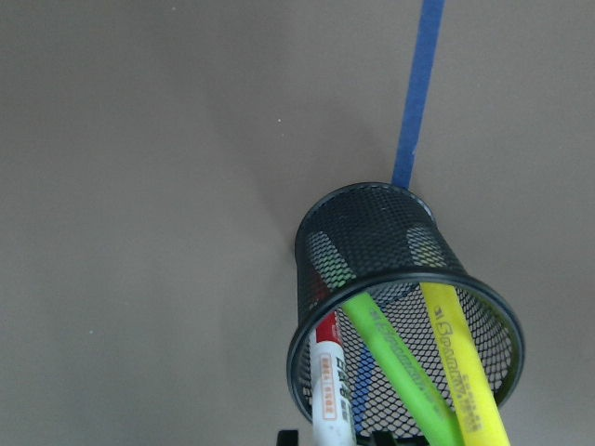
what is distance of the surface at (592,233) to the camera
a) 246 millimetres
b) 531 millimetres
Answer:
a
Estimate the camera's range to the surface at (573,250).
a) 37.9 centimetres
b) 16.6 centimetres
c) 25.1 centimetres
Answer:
c
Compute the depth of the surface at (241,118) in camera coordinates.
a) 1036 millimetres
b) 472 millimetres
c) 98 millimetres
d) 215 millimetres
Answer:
d
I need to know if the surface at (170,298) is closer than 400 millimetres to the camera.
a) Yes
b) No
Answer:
a
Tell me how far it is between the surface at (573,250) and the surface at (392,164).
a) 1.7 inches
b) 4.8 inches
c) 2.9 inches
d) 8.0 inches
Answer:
b
